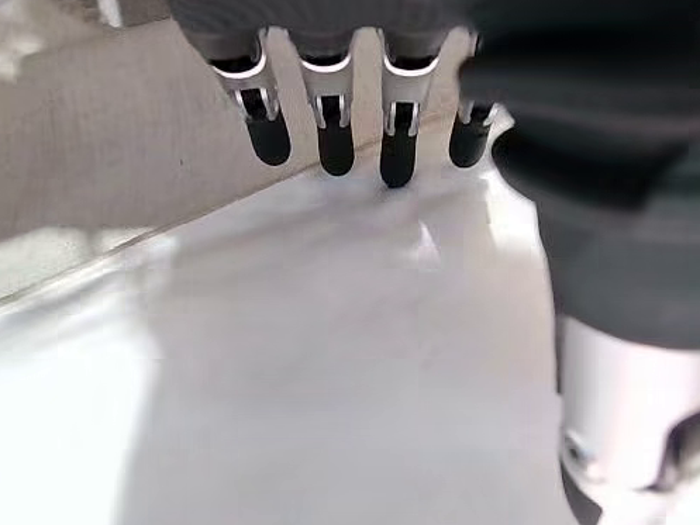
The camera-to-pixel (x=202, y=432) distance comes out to sixteen centimetres.
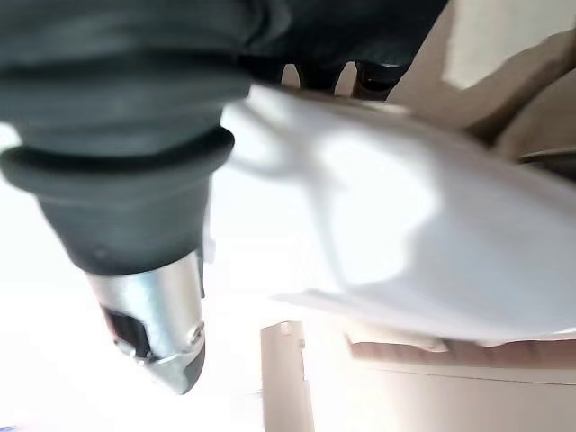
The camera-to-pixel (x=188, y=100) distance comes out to twelve centimetres.
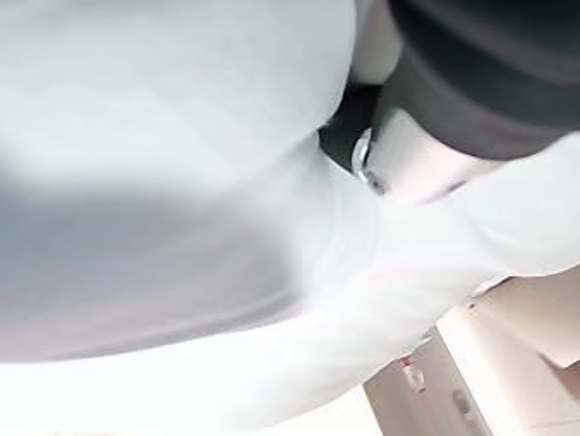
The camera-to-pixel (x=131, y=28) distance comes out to eleven centimetres.
